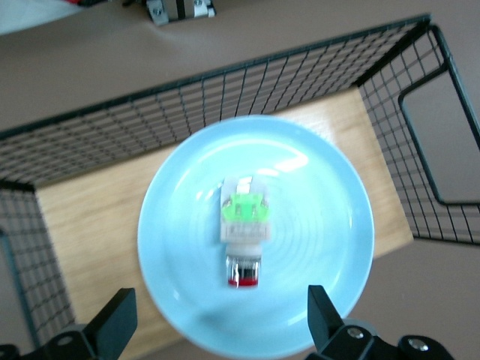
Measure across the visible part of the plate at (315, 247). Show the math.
Real size ≈ 18.9 cm
Edge pixels: (138, 236), (373, 236)
Apparent size = 373 − 138 = 235 px
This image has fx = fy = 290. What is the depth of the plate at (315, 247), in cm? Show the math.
Depth = focal length × real size / apparent size = 290 × 18.9 / 235 = 23.3 cm
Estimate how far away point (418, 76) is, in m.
0.462
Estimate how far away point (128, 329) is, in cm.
13.9
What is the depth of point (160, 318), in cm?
23.4
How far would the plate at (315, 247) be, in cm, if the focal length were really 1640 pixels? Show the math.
Depth = focal length × real size / apparent size = 1640 × 18.9 / 235 = 131.9 cm
